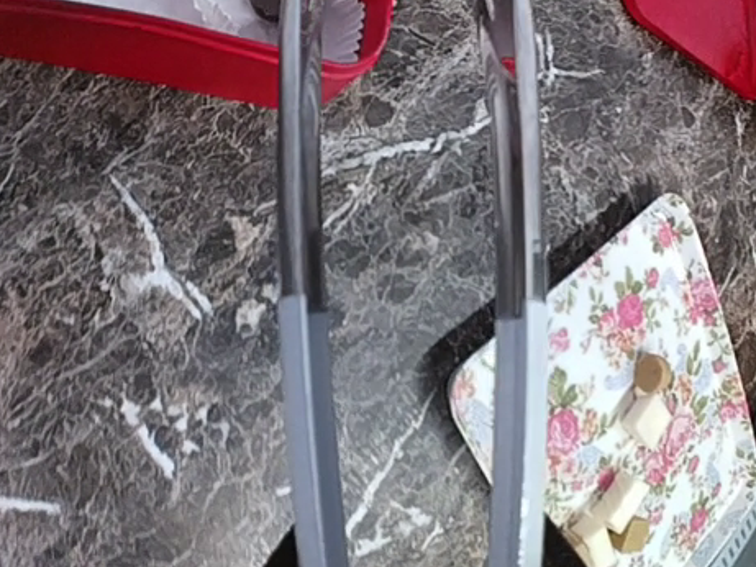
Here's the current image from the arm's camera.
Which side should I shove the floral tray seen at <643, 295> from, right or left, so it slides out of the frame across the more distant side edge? Right.
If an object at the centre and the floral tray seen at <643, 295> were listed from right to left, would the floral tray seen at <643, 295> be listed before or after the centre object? Before.
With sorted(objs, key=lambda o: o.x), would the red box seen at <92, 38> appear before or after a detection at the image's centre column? Before.
